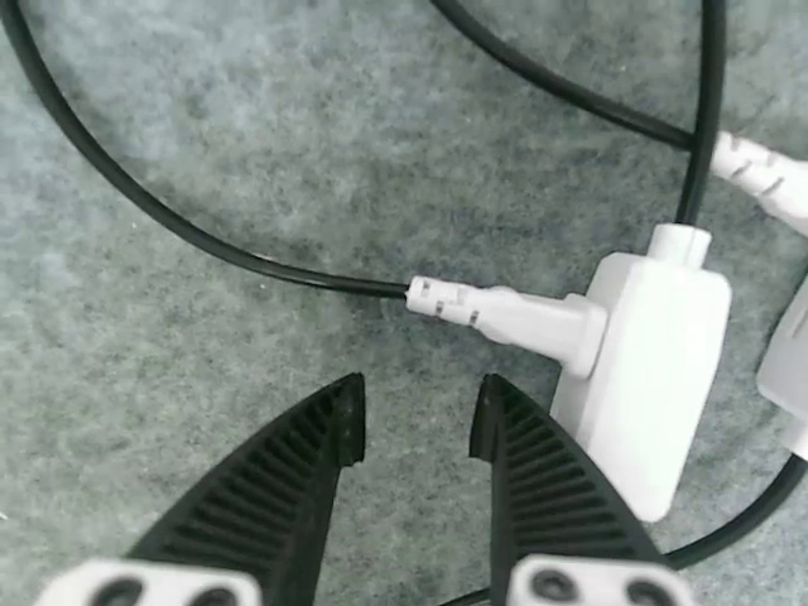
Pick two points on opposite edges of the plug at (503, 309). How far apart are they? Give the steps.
Actual span ≈ 4.0 cm
Edges: (415, 277), (600, 344)
Span in the image = √((600 - 415)² + (344 - 277)²) = 197 px
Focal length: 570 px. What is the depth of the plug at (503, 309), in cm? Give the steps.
Distance from the camera = focal length · actual span / span in the image = 570 · 4.0 / 197 = 11.6 cm
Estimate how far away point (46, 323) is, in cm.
13.2
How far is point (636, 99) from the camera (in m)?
0.122
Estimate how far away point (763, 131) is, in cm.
12.4
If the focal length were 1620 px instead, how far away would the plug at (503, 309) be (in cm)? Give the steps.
Distance from the camera = focal length · actual span / span in the image = 1620 · 4.0 / 197 = 32.9 cm
